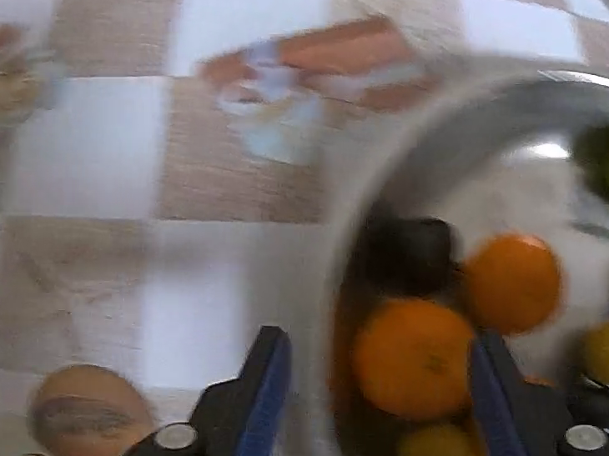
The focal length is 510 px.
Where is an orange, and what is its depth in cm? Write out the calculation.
Position in the image: (409, 353)
Opposite edges: (408, 419), (415, 298)
Apparent size = √((415 − 408)² + (419 − 298)²) = 121 px
Real size ≈ 3.9 cm
Depth = focal length × real size / apparent size = 510 × 3.9 / 121 = 16.4 cm
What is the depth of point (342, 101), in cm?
21.0
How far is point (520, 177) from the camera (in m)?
0.213
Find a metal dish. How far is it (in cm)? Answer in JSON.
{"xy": [483, 157], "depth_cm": 20.6}
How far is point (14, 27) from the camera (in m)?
0.191
